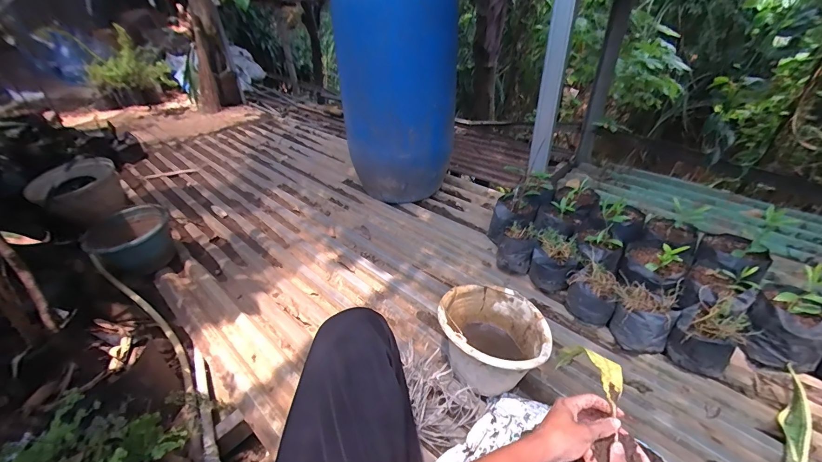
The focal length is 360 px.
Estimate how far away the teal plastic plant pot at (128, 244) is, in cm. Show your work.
Edges: (81, 241), (174, 241)
Physical size ≈ 31.4 cm
Size in the image = 174 − 81 = 93 px
Depth = focal length × physical size ÷ size in the image = 360 × 31.4 ÷ 93 = 121.5 cm
